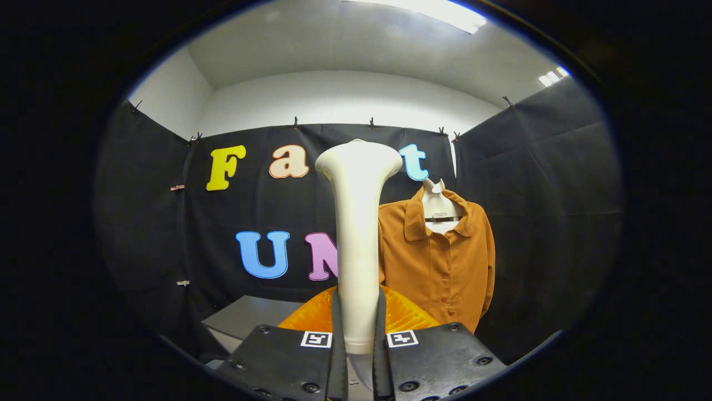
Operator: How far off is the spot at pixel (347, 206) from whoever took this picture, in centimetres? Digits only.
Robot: 13.0
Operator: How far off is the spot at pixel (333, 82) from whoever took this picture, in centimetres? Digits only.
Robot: 118.2
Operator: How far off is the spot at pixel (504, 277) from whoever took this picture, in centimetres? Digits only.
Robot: 66.1
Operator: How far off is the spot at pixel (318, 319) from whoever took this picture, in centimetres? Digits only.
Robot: 8.2
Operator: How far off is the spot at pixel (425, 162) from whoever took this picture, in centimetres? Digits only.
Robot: 117.6
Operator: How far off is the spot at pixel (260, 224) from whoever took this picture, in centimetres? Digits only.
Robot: 88.9
